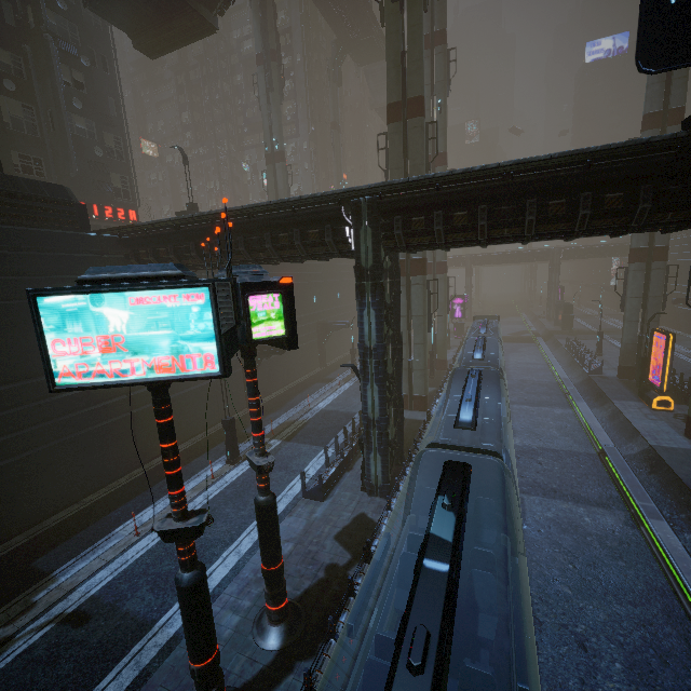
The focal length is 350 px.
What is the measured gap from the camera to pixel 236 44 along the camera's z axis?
53.3 m

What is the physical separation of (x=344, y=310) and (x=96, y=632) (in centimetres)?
3631

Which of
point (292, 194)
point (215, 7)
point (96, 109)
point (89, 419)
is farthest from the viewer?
point (292, 194)

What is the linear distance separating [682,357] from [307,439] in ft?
120

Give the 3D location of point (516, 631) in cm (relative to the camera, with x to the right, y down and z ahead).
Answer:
(233, 389, 471)

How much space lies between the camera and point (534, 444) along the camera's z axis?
67.5ft

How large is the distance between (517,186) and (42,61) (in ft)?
101

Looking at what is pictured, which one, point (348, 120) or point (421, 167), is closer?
point (421, 167)

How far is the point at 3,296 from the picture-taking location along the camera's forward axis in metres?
13.1

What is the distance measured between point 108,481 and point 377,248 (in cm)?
1699

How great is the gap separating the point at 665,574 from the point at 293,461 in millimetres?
14998

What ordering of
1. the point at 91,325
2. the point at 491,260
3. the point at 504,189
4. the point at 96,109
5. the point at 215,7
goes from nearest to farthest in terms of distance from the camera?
the point at 91,325, the point at 504,189, the point at 215,7, the point at 96,109, the point at 491,260

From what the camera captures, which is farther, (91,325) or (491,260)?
(491,260)

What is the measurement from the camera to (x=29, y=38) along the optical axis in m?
22.5

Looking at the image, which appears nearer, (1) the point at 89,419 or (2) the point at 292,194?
(1) the point at 89,419

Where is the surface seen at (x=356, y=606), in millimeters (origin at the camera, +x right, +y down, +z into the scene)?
(171, 3924, 5199)

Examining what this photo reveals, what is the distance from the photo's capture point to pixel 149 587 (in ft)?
35.9

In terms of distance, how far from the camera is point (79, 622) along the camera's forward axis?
9.92 m

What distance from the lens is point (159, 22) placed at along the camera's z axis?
2230 cm

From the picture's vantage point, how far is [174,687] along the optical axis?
26.8 ft

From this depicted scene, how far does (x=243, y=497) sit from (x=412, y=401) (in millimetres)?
12731

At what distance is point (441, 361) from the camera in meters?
32.8

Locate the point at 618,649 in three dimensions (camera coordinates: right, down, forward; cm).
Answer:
(743, 829, 942)
